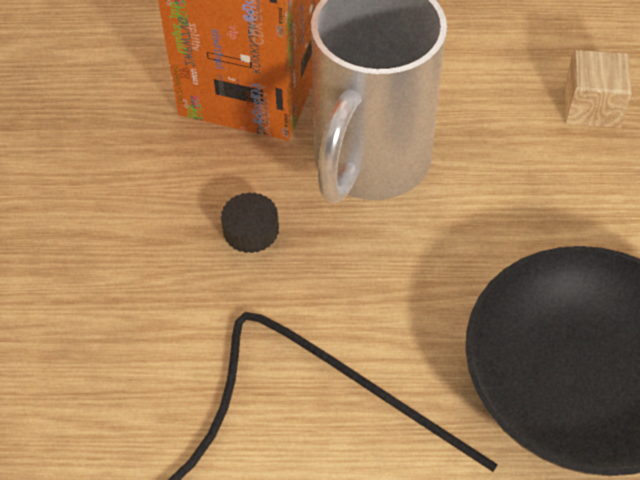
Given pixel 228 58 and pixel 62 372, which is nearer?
pixel 62 372

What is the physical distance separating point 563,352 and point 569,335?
1.1cm

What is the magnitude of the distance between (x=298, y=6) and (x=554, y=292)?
20.3 cm

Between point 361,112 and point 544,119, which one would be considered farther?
point 544,119

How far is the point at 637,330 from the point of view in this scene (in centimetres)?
55.4

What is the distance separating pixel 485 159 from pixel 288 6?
14.9 cm

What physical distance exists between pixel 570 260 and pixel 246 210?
0.174 m

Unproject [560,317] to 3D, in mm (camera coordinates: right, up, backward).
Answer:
(124, -40, -561)

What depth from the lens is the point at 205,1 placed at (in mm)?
563

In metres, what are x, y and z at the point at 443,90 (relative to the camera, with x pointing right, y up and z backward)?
(0.075, 0.091, -0.659)

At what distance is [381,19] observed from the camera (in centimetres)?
58.7

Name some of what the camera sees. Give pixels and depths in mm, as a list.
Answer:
- block [597, 88]: 615 mm
- bowl [563, 357]: 549 mm

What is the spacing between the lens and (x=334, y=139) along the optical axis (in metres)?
0.532

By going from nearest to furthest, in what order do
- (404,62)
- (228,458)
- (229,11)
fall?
(228,458) < (229,11) < (404,62)

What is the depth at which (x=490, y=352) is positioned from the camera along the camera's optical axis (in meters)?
0.541

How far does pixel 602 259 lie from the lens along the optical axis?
555mm

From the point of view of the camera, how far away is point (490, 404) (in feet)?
1.657

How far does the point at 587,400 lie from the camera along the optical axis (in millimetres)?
535
